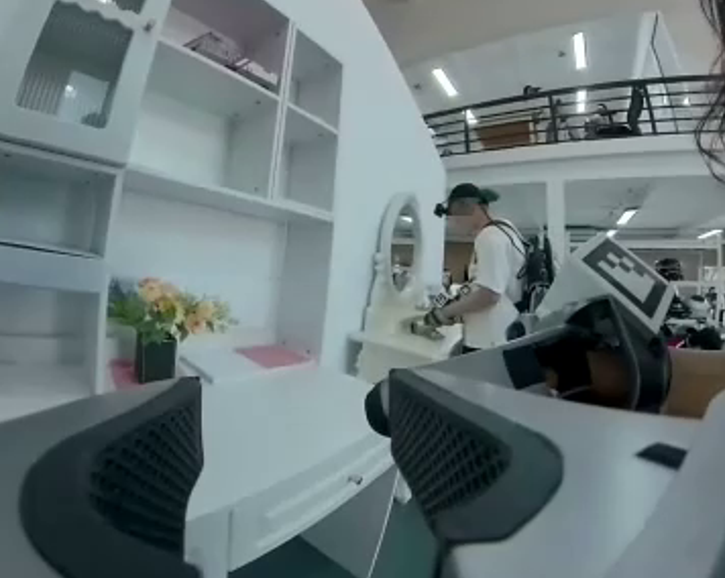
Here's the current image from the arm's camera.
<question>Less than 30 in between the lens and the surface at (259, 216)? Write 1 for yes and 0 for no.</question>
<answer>0</answer>
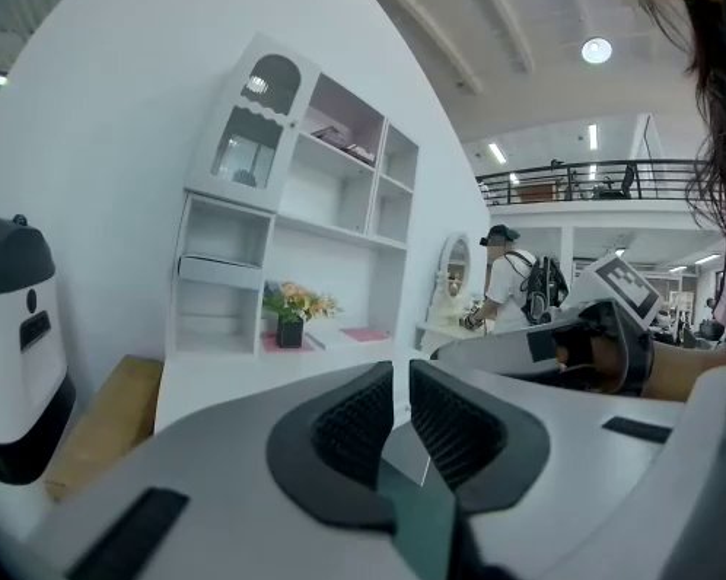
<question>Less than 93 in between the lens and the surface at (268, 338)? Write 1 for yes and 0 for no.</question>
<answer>1</answer>
